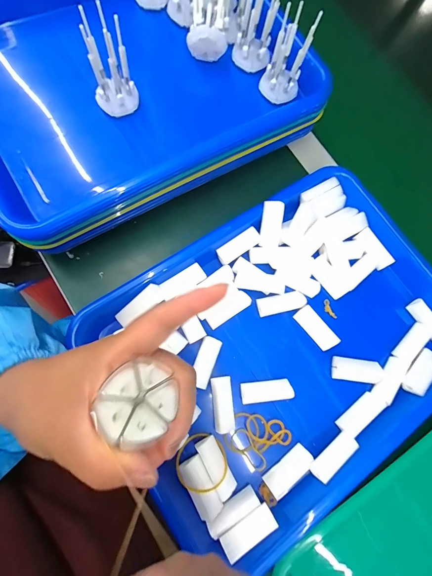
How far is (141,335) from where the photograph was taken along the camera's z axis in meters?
0.159

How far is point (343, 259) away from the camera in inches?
12.05

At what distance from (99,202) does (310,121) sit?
226 millimetres

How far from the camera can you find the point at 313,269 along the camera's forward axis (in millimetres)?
297

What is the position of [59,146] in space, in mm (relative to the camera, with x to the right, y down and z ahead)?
(-145, -131, 269)

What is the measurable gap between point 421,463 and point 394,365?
3.33 inches

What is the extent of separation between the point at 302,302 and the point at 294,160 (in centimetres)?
16.7

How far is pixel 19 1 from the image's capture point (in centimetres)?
28.0

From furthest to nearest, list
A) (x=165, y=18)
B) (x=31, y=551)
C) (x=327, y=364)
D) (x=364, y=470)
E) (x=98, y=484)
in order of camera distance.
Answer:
1. (x=165, y=18)
2. (x=327, y=364)
3. (x=364, y=470)
4. (x=31, y=551)
5. (x=98, y=484)

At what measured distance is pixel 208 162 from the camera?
0.267 metres

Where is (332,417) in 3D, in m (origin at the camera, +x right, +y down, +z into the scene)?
(0.110, 0.122, 0.272)

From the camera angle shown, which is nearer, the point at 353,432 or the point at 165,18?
the point at 353,432

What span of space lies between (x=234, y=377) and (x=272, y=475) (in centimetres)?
8.9

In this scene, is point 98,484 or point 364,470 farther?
point 364,470

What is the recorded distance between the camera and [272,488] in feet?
0.815

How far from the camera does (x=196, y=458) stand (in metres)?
0.250

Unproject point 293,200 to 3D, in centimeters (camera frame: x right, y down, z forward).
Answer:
(8.1, -9.2, 30.5)

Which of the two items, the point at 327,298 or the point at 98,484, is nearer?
the point at 98,484

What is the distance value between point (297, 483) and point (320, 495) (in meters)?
0.021

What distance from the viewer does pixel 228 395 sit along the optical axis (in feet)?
0.857

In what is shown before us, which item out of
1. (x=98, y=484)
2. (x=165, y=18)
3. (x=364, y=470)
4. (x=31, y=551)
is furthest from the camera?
(x=165, y=18)

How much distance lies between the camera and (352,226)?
310 millimetres

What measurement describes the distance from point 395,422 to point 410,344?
0.079 metres
